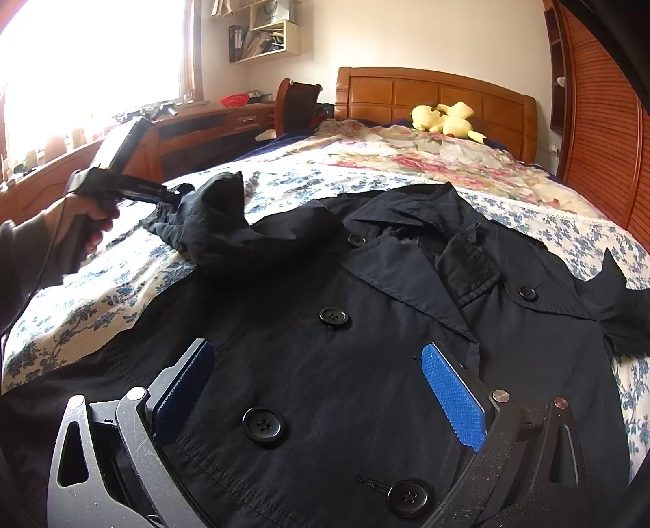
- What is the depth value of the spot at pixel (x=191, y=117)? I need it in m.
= 1.046
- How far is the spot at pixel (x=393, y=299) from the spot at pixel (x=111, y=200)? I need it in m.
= 0.339
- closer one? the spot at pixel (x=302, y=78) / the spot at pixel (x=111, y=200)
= spot at pixel (x=111, y=200)
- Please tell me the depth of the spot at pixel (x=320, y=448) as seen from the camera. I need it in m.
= 0.110
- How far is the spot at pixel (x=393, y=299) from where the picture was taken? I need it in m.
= 0.219
